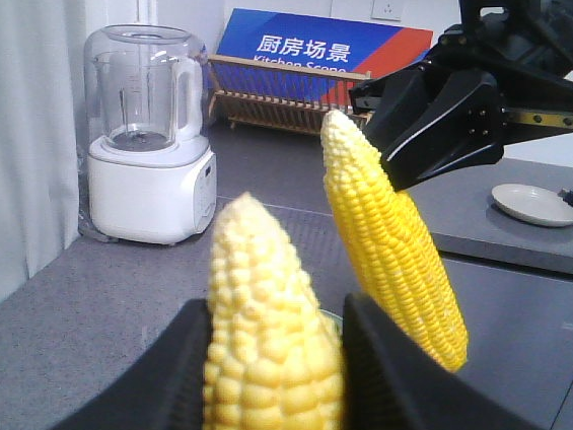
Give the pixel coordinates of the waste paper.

not visible

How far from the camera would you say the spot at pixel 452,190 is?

roughly 127.9 centimeters

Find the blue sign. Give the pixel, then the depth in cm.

308,48, 141.9 centimeters

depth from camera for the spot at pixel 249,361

roughly 10.1 centimeters

